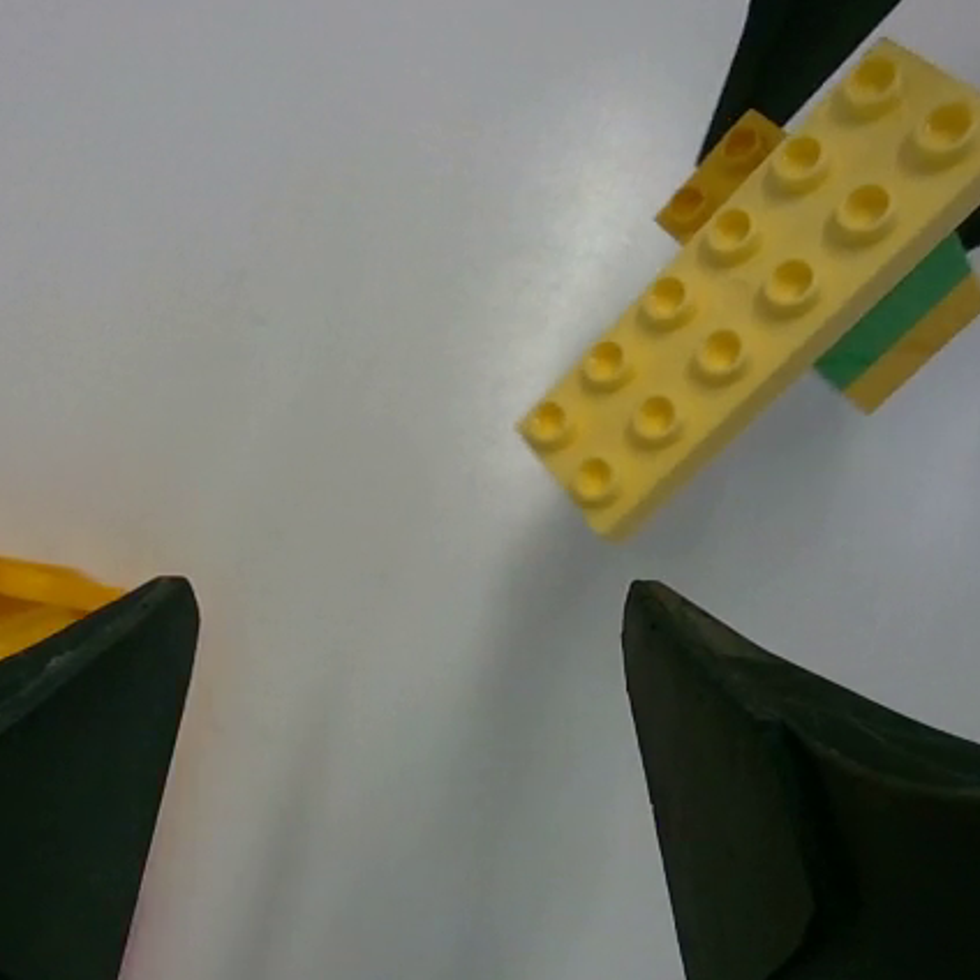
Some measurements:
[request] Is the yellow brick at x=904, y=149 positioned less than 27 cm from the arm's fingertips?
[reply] yep
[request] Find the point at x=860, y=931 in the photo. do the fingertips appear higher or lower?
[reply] higher
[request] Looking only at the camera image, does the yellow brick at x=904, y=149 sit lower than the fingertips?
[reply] nope
